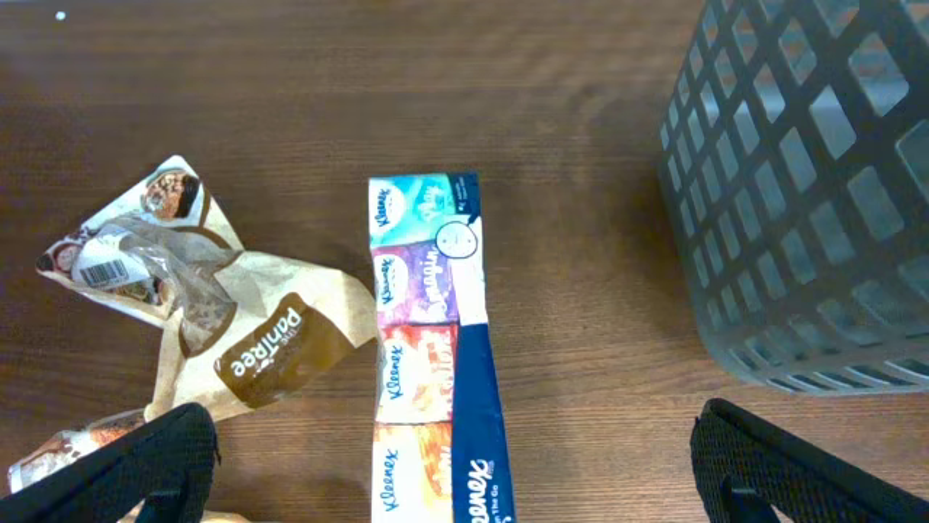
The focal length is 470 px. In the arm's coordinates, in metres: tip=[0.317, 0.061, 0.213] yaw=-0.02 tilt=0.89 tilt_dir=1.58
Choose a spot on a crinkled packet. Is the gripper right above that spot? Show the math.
Crinkled packet: pixel (263, 317)
Spot straight below the gripper: (473, 461)
Offset right in the picture ≈ -0.131 m
Offset up in the picture ≈ 0.081 m
Picture right, in the arm's axes = (cos(yaw), sin(yaw)) = (cos(-0.02), sin(-0.02)) = (1.000, -0.020)
Picture up, in the arm's axes = (-sin(yaw), cos(yaw)) = (0.020, 1.000)
Move = offset right · picture right + offset up · picture up = -0.131 · (1.000, -0.020) + 0.081 · (0.020, 1.000) = (-0.129, 0.084) m
Target = tip + move = (0.317, 0.061) + (-0.129, 0.084) = (0.188, 0.145) m
Distance to move = √((-0.129)² + 0.084²) = 0.154 m
Lined up (within 0.02 m)? 0.154 ≥ 0.02, so no
